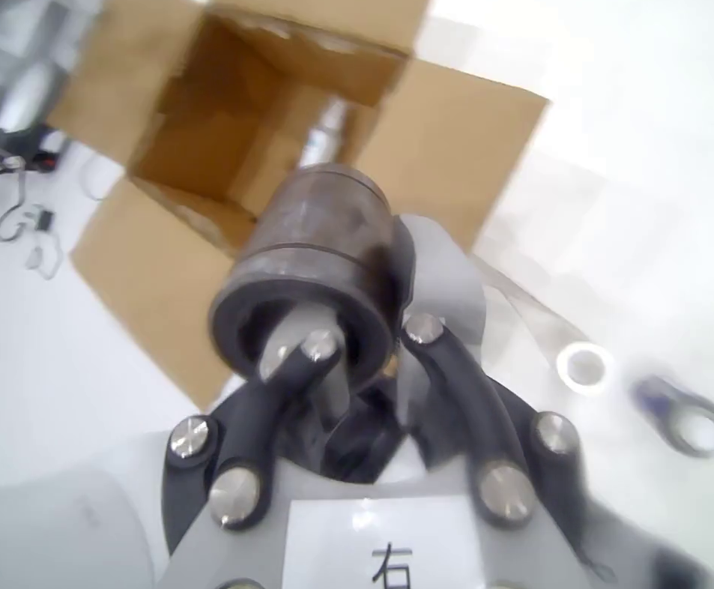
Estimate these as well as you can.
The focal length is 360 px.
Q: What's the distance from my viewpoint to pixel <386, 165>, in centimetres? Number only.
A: 28.0
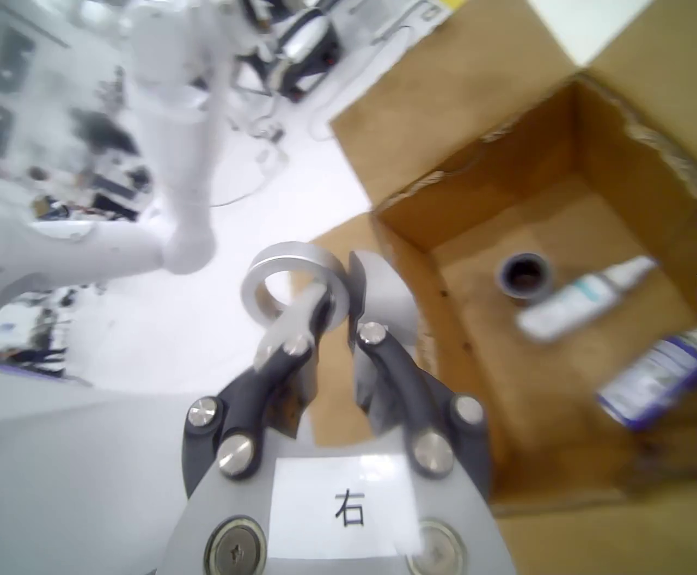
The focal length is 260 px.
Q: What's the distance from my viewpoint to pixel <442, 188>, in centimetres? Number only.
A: 29.8
